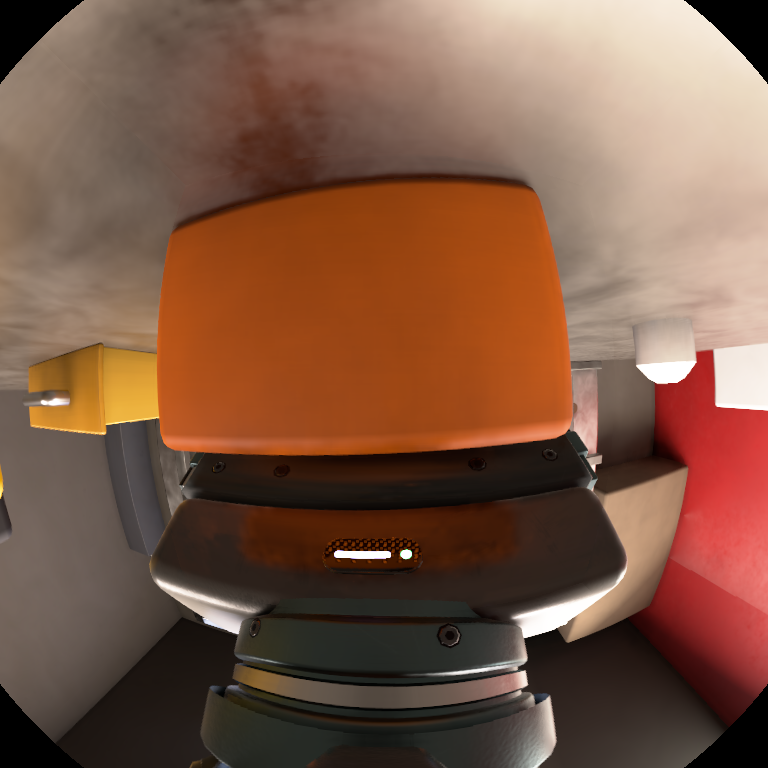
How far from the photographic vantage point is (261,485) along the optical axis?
67 mm

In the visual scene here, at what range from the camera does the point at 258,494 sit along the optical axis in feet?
0.213

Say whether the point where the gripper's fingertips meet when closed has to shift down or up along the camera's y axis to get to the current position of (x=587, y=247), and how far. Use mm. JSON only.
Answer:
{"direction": "up", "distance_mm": 36}

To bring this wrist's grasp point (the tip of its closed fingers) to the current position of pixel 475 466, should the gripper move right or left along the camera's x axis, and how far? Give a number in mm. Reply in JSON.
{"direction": "right", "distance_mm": 21}

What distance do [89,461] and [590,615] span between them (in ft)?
10.643

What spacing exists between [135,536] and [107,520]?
23.1 cm

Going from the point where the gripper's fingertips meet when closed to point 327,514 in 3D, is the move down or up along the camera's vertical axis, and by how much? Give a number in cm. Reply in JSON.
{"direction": "down", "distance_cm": 3.5}

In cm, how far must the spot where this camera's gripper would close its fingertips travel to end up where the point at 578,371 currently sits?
114.4

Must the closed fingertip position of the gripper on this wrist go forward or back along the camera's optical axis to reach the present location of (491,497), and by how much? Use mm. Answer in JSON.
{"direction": "back", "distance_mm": 103}

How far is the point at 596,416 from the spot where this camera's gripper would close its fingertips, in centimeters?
121.9

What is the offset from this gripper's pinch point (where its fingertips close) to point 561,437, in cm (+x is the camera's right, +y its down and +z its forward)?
(4.9, 2.2, -9.1)

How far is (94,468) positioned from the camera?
1182 millimetres

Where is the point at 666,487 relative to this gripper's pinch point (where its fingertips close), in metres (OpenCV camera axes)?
(1.598, 0.592, 0.873)

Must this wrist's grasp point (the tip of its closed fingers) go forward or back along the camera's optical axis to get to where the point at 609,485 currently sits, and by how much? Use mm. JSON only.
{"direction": "forward", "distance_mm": 978}

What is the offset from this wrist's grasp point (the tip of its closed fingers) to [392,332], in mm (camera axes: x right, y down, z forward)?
(0, -1, -120)

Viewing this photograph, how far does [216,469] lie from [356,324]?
62mm

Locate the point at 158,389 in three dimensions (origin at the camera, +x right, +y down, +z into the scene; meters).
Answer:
(-0.044, 0.001, 0.046)

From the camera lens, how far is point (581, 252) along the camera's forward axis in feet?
0.238

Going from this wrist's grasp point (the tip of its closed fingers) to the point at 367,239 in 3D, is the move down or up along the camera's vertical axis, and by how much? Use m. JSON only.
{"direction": "up", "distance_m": 0.017}

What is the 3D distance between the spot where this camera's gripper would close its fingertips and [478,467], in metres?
0.102
